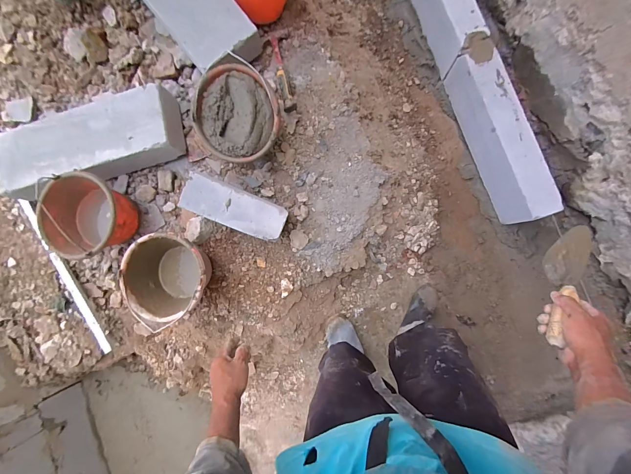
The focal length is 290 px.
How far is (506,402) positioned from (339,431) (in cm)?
91.7

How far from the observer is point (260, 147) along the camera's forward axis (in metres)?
0.790

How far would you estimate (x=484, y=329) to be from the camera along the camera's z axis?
107.0cm

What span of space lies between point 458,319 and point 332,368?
65.1cm

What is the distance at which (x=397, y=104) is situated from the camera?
1.078 meters

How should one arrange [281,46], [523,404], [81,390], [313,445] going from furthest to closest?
1. [81,390]
2. [523,404]
3. [281,46]
4. [313,445]

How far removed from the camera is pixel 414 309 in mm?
1062

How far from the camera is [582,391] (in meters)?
0.382

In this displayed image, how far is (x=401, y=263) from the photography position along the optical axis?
1.115 meters

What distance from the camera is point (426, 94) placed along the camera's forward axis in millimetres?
1088

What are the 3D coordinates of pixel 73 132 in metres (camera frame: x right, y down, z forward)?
(-0.695, -0.299, 0.829)

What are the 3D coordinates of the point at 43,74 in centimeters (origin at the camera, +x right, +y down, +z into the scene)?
(-87.9, -52.5, 93.4)

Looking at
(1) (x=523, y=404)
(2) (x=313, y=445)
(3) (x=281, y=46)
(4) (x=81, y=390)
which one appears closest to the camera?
(2) (x=313, y=445)

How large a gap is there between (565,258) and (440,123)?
719 mm

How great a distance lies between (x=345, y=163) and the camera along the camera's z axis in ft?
3.073

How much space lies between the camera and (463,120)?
1012 millimetres

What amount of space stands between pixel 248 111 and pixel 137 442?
1.385 m

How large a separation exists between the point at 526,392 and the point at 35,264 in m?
1.741

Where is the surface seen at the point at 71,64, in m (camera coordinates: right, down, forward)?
(-0.787, -0.555, 0.932)

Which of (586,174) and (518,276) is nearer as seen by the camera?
(586,174)

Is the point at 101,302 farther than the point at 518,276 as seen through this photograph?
No

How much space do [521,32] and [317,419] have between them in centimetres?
127.9

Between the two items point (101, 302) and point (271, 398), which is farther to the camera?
point (271, 398)
